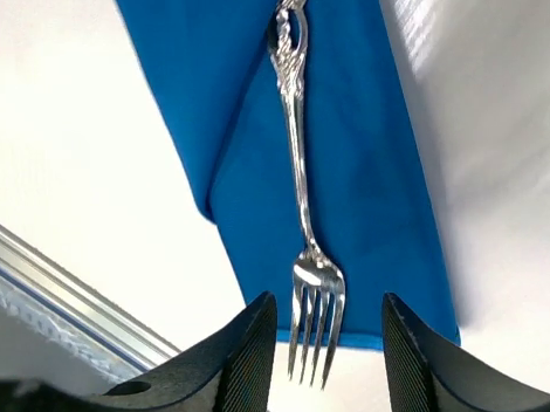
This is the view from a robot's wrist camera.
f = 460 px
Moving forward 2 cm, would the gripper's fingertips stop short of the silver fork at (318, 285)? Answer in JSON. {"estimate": true}
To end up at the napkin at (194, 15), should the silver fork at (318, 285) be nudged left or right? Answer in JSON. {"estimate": "left"}
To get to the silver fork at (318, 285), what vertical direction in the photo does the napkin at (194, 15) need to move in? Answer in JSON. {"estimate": "down"}
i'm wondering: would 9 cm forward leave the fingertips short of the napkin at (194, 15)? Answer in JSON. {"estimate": false}
